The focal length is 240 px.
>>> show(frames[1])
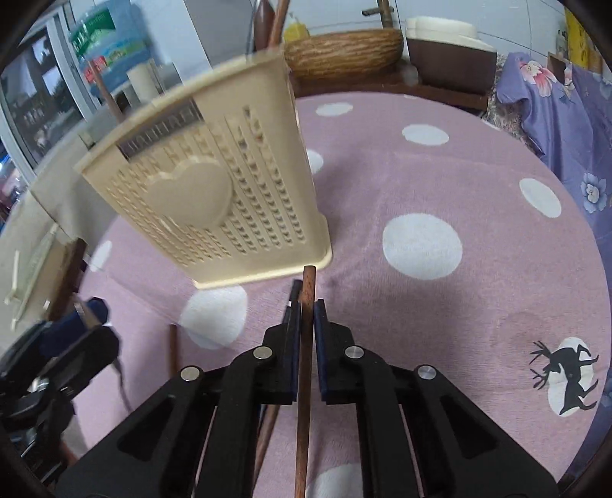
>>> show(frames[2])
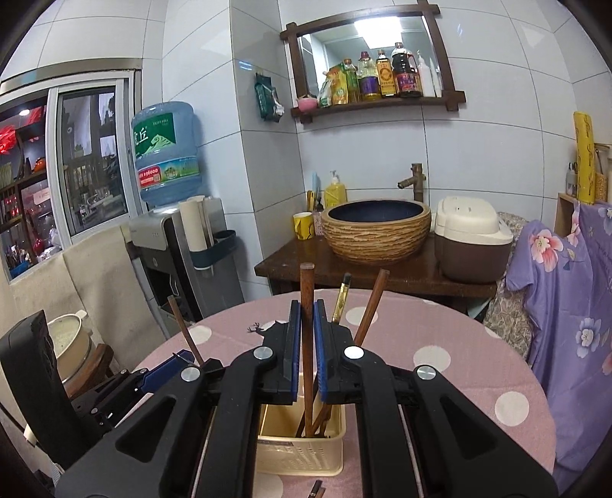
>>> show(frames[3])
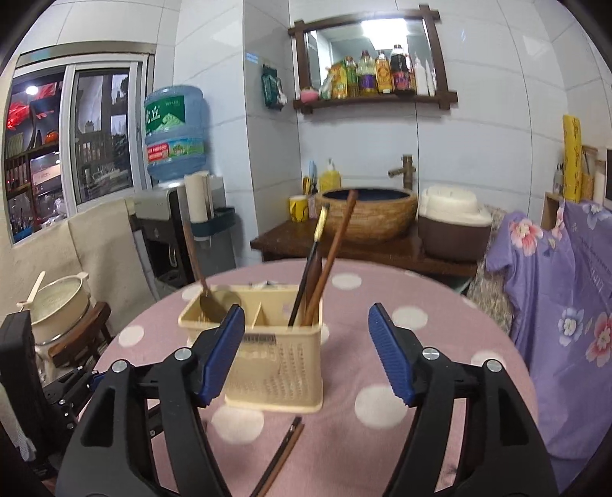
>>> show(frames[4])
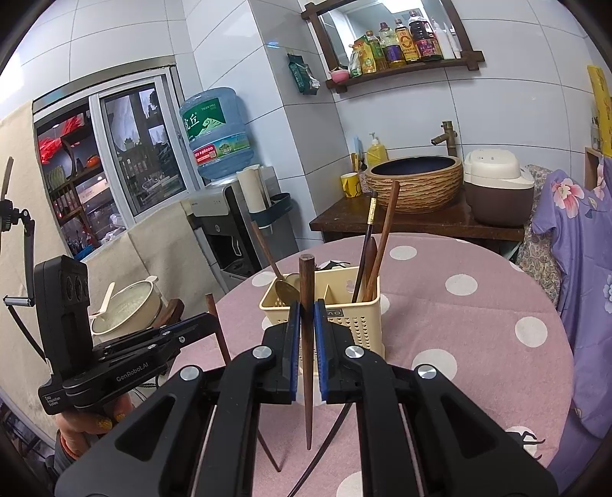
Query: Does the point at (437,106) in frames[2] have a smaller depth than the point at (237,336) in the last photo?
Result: Nope
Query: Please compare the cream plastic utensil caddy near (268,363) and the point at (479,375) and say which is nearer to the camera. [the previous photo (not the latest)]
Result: The point at (479,375)
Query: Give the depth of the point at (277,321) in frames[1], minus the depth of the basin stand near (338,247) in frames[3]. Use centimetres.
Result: -5.2 cm
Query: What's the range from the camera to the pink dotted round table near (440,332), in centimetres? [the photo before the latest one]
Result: 34.6 cm
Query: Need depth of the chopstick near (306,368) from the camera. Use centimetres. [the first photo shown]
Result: 11.4 cm
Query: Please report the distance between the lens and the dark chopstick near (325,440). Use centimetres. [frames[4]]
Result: 22.4 cm
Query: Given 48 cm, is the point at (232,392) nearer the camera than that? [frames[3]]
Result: Yep
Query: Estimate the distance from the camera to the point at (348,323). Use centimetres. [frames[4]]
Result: 25.2 cm
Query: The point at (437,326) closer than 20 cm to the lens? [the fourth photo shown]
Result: Nope
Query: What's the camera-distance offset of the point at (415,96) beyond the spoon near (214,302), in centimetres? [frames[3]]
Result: 48.0 cm
